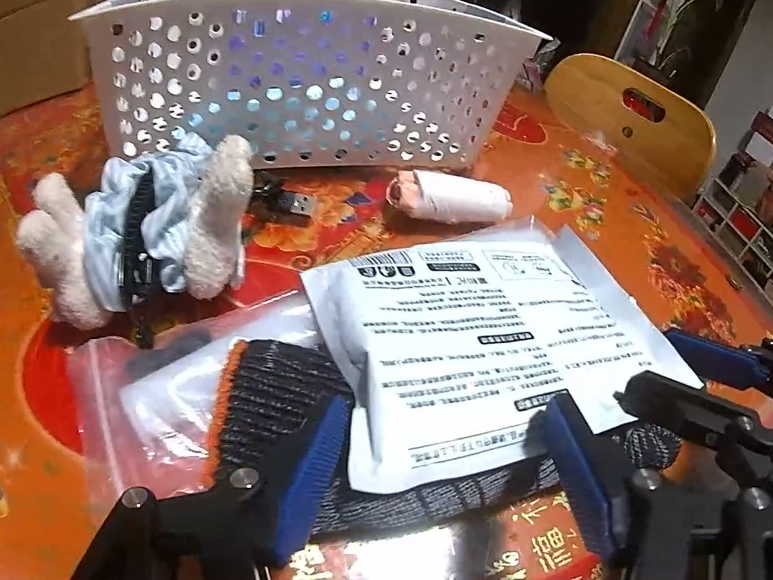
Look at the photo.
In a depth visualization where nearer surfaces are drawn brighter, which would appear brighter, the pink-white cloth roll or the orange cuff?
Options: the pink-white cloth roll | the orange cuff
the orange cuff
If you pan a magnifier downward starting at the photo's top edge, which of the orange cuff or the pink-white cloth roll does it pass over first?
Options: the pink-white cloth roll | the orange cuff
the pink-white cloth roll
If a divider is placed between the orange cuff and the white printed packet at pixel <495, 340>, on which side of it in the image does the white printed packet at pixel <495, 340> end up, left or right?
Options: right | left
right
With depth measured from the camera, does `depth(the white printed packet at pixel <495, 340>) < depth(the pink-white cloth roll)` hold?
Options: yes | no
yes
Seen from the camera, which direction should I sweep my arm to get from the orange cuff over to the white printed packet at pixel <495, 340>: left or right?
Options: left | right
right
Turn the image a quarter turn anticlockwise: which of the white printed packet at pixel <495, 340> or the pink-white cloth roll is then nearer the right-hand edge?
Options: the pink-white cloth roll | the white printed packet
the white printed packet
